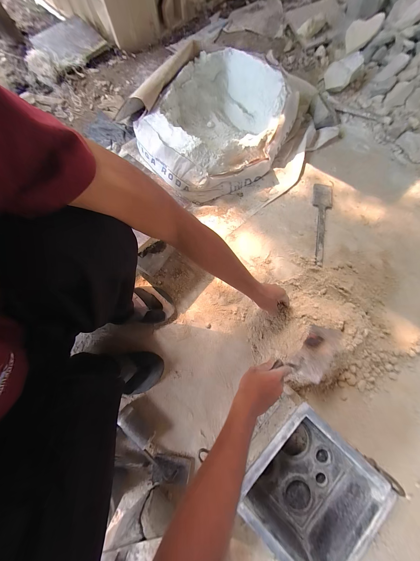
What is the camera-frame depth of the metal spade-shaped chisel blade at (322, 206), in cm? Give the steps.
Opposite edges: (320, 183), (320, 267)
Real span parallel to the image plane: about 28.5 cm
Span in the image = 267 - 183 = 84 px
Focal length: about 190 px
Depth = focal length * real span / span in the image = 190 * 28.5 / 84 = 64.5 cm
